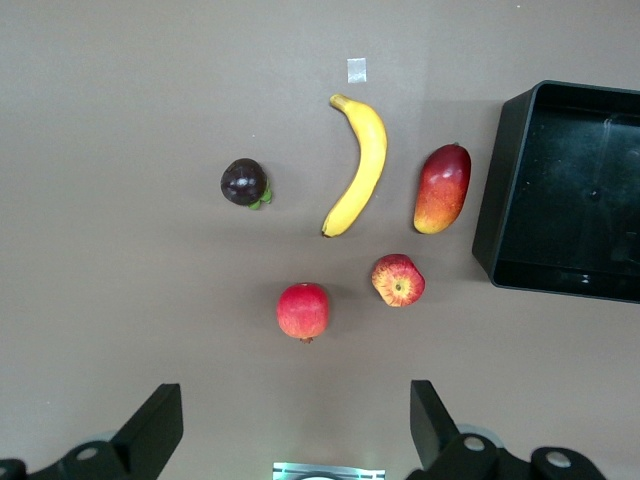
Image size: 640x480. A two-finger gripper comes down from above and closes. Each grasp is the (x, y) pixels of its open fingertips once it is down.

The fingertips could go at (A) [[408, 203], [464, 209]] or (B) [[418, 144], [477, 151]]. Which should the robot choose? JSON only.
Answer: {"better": "A", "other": "slips"}

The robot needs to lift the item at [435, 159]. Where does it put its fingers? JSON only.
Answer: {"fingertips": [[410, 185], [469, 192]]}

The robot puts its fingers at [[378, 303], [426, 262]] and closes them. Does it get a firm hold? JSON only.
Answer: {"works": true}

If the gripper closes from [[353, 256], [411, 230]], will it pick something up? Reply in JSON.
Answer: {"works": false, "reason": "misses"}

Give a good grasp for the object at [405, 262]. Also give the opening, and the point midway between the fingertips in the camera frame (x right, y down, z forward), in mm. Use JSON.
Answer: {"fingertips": [[368, 290], [426, 266]], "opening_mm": 87, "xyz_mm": [103, 47, 542]}

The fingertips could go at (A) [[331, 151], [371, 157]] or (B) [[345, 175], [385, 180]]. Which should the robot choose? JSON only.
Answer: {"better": "B", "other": "finger_hits_object"}

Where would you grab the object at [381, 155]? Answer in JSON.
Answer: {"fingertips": [[347, 169], [387, 172]]}

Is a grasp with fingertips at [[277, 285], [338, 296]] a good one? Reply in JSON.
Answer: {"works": false, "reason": "slips"}

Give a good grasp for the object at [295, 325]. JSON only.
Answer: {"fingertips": [[271, 304], [334, 316]]}

